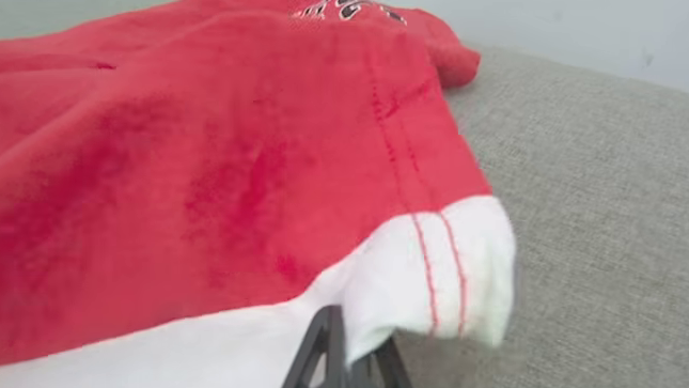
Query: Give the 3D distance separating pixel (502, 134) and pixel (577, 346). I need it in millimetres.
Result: 95
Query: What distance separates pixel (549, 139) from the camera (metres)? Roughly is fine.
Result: 0.20
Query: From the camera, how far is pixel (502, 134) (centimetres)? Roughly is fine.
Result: 21
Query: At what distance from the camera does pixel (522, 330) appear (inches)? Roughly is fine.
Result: 6
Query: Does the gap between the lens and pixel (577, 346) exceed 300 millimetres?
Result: No.
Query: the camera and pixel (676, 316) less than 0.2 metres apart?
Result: Yes.
